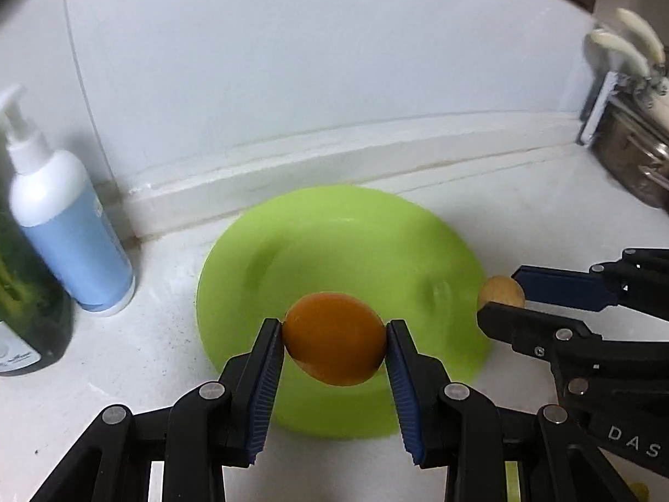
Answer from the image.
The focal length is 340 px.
width of the brown round fruit at pixel (332, 334):
3.6 cm.
3D distance between the brown round fruit at pixel (332, 334) and the round green plate at pixel (372, 245):
18.5 cm.
which nearer the brown round fruit at pixel (332, 334) or the round green plate at pixel (372, 245):
The brown round fruit.
